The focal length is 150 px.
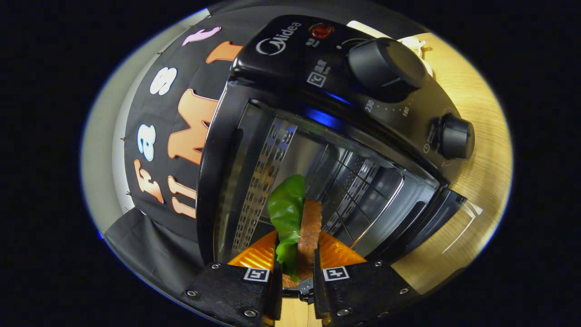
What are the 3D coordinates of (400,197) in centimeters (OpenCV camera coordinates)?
(9.9, 3.0, 11.2)

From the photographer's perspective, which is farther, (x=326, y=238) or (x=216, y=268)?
(x=326, y=238)

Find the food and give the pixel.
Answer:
[295, 223]

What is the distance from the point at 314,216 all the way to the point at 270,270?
2.40 inches

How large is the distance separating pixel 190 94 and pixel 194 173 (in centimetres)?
40.6

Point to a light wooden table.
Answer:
[481,150]

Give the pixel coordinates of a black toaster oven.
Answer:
(290,55)

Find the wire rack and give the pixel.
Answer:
[363, 191]

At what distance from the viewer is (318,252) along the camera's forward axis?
0.294ft

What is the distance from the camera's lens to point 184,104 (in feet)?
1.43

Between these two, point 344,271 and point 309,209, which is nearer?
point 344,271

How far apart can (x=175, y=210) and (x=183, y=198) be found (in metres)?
0.16

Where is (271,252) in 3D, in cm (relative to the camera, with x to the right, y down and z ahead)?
(-1.8, 7.0, 9.3)

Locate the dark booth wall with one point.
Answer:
(150, 227)

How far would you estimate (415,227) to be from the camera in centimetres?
8.7

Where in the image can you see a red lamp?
(321, 31)

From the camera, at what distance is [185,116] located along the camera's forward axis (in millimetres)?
459

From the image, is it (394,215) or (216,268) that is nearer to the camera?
(216,268)

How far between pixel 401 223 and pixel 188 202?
850mm

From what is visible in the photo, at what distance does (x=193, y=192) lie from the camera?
59.5 cm

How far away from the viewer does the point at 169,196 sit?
1.969 feet

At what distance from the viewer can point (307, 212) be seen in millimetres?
115

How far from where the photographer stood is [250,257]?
0.08 metres
